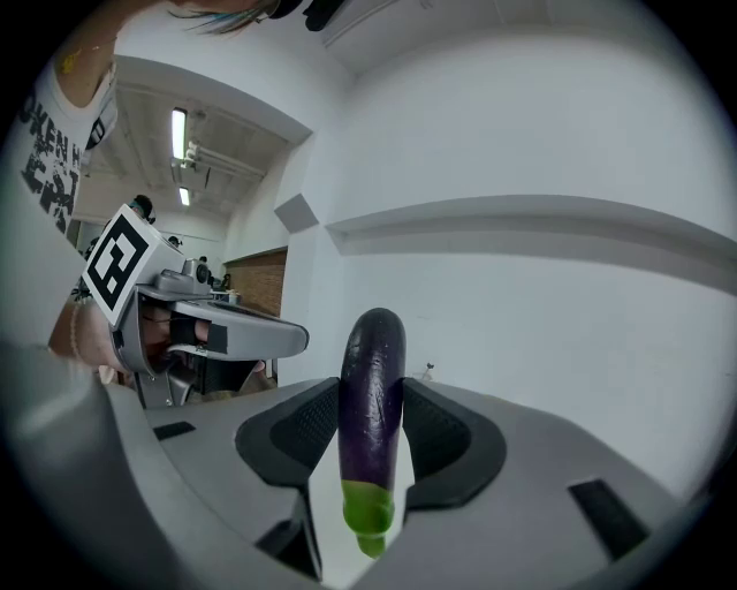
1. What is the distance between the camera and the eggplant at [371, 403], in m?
~0.10 m
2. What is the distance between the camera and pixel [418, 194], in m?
~0.64 m
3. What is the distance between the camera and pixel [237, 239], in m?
~3.35 m
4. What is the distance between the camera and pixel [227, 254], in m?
~4.33 m
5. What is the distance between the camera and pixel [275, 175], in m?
~2.10 m
